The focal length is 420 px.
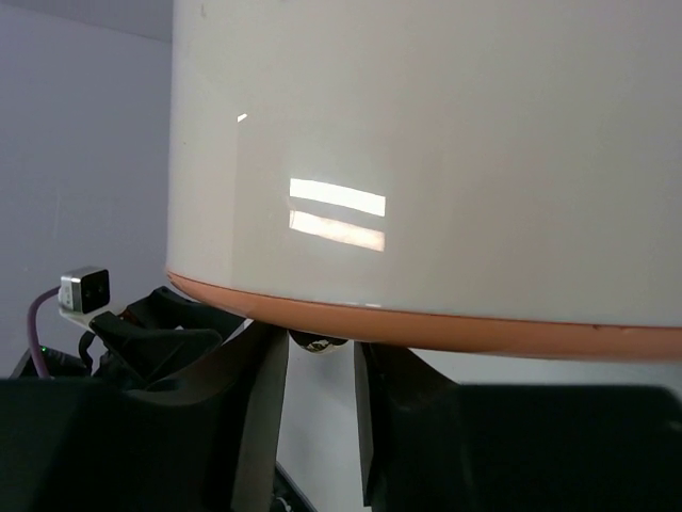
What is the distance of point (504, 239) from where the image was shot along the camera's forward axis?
0.07m

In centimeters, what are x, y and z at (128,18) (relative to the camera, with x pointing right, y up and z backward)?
(-34.8, 39.8, -67.4)

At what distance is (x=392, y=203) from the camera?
71 millimetres

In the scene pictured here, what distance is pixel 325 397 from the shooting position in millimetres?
569

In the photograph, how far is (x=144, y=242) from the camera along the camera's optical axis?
0.79 metres

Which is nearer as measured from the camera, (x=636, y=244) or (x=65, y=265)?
(x=636, y=244)

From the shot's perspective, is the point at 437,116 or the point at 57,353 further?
the point at 57,353

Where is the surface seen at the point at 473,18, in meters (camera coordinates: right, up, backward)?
(0.022, 0.040, -0.068)

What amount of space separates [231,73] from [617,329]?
8.5 centimetres

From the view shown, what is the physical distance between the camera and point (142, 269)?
0.79 meters

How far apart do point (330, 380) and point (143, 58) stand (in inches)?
25.96

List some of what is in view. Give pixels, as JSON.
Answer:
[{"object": "small knob", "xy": [318, 344]}]

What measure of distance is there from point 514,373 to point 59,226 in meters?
0.75

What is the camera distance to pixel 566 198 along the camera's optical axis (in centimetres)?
6.7

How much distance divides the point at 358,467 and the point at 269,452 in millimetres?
451

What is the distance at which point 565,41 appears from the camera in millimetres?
65

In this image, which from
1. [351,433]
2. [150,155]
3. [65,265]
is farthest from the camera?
[150,155]

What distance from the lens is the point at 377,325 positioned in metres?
0.07
